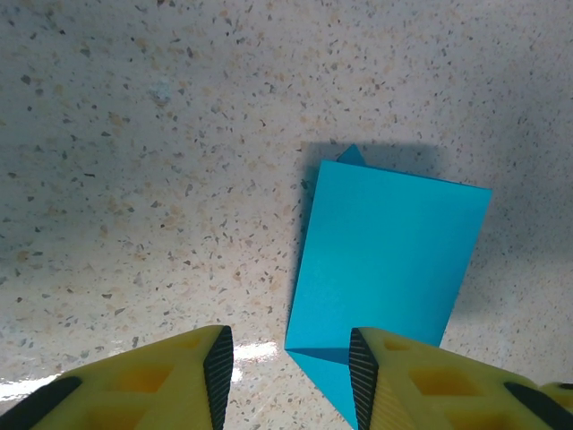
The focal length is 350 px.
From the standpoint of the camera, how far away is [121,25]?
11.9cm

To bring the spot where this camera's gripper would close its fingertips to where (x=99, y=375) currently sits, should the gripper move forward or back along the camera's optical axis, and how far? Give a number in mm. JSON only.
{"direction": "back", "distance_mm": 30}

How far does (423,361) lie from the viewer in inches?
2.70

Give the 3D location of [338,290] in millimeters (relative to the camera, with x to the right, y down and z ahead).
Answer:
(26, 38, 172)

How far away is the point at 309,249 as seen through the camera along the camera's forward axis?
165 millimetres

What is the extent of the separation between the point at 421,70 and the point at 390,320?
140 mm

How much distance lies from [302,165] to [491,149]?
0.519 feet

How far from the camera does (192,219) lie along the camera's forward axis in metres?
0.140

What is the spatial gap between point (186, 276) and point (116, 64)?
82mm

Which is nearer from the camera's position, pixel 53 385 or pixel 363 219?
pixel 53 385

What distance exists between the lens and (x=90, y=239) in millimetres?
122

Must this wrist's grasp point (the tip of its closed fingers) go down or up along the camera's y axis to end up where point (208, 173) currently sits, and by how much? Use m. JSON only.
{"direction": "up", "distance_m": 0.051}

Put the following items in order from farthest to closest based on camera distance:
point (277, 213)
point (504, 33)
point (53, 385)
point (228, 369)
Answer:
point (504, 33) → point (277, 213) → point (228, 369) → point (53, 385)

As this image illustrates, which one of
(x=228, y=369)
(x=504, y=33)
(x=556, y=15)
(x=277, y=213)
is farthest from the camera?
(x=556, y=15)

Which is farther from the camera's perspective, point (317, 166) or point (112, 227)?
point (317, 166)

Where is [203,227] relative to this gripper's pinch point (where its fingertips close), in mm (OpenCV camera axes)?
(-35, -29, 49)

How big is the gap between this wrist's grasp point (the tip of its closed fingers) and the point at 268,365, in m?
0.084

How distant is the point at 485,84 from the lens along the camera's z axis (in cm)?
22.9

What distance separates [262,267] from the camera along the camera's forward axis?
15.9 cm

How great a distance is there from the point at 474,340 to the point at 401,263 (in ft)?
0.457

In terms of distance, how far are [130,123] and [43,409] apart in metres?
0.096

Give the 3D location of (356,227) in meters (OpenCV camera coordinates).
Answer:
(0.034, 0.007, 0.169)

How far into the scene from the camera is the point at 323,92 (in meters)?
0.165

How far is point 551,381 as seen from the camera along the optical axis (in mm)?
346

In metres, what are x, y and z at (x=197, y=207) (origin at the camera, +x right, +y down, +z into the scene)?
(-0.036, -0.003, 0.140)

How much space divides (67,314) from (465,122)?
0.778ft

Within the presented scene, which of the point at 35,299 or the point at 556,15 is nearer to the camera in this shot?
the point at 35,299
